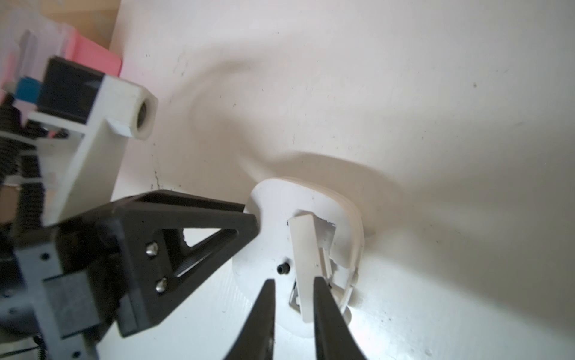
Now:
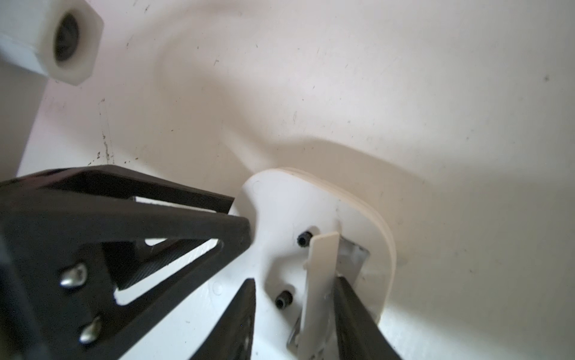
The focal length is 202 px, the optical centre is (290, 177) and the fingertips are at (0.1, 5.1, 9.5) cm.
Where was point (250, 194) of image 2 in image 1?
[256, 198]
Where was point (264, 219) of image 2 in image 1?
[266, 214]
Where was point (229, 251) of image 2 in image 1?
[243, 237]
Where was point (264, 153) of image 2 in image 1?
[268, 169]
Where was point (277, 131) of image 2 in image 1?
[280, 151]
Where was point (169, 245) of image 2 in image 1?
[203, 244]
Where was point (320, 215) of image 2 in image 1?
[302, 204]
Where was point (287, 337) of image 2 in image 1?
[289, 297]
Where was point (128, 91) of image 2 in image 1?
[172, 136]
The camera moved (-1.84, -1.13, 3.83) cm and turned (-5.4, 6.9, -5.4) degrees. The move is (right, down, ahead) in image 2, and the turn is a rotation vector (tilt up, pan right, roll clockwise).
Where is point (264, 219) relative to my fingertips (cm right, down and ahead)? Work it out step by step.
Match in image 1: (266, 214)
Lens distortion: small
Corrected for the turn = (266, 214) rotated by (5.4, -6.9, 5.4) degrees = (239, 192)
Parallax in y = 192 - 219 = -27 px
Pixels from centre = 192 - 177 = 15 px
Depth = (focal length * move down - pixels from centre * move ahead) / parallax = (202 * (-1.13) - 15 * 3.83) / (-27) = (-228.26 - 57.45) / (-27) = -285.71 / (-27) = 10.6 cm
Right of the camera ≈ -1.4 cm
Down from the camera ≈ 2.0 cm
Offset = (right, down, depth) - fingertips = (-1.4, 2.0, 10.6) - (0.1, 5.1, 9.5) = (-1.5, -3.1, 1.1) cm
Would closing now pinch that exact spot? no
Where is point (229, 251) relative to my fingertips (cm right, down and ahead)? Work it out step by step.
Match in image 1: (243, 237)
Lens distortion: small
Corrected for the turn = (243, 237) rotated by (5.4, -6.9, 5.4) degrees = (213, 213)
Parallax in y = 213 - 251 = -38 px
Pixels from centre = 213 - 177 = 36 px
Depth = (focal length * move down - pixels from centre * move ahead) / parallax = (202 * (-1.13) - 36 * 3.83) / (-38) = (-228.26 - 137.88) / (-38) = -366.14 / (-38) = 9.6 cm
Right of the camera ≈ -2.9 cm
Down from the camera ≈ 3.3 cm
Offset = (right, down, depth) - fingertips = (-2.9, 3.3, 9.6) - (0.1, 5.1, 9.5) = (-3.0, -1.8, 0.1) cm
Would closing now pinch that exact spot? maybe
